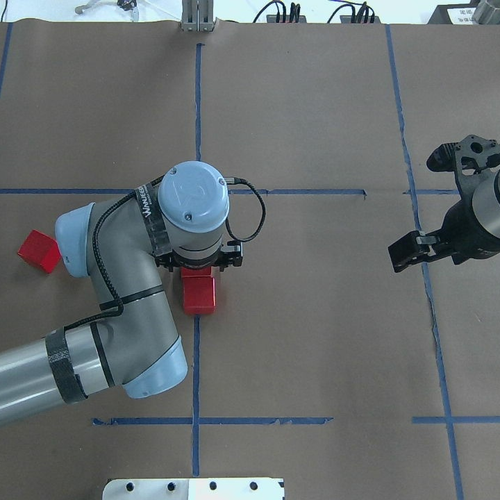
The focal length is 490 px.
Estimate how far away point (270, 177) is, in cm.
90.8
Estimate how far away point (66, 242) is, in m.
0.519
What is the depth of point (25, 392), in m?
0.490
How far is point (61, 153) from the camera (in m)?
0.927
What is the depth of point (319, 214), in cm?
88.6
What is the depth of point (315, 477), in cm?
73.2
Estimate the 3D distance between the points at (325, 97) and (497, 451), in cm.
68.8
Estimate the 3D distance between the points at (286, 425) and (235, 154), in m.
0.491
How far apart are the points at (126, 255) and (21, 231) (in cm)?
42.0
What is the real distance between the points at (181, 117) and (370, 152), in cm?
37.2
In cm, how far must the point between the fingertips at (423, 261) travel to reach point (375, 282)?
15.0
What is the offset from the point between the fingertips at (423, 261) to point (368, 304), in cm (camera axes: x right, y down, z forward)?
-3.7, 7.6, 12.8
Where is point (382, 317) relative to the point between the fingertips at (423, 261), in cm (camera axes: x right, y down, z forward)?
-1.6, 9.7, 12.3
